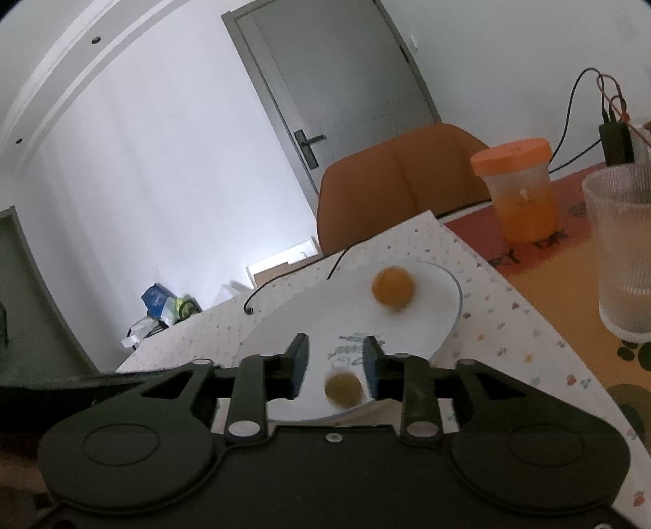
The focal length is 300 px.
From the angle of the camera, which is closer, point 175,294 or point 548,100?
point 548,100

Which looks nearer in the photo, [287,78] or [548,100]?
[548,100]

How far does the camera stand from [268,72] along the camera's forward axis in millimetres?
1407

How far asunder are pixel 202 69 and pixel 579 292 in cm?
199.5

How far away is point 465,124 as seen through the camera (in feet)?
4.015

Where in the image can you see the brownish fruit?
[344,390]

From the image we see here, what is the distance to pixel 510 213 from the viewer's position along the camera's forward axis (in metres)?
0.294

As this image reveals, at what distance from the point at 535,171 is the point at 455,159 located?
1.370 ft

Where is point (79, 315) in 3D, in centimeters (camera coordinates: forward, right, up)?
(198.1, -231.6, -41.0)

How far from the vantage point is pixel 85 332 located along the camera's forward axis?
2.039 m

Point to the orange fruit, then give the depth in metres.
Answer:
(393,285), 0.275 metres

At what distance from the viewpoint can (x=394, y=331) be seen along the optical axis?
25.5 centimetres

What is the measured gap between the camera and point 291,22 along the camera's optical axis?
1.294m

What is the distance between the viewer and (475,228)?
0.401 meters

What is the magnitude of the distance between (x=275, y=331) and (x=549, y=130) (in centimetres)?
92.6

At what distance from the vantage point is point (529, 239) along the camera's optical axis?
0.293 metres

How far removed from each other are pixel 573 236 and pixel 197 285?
79.31 inches

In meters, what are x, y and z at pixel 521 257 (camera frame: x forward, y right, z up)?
(0.280, 0.197, 0.013)

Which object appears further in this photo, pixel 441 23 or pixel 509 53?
pixel 441 23
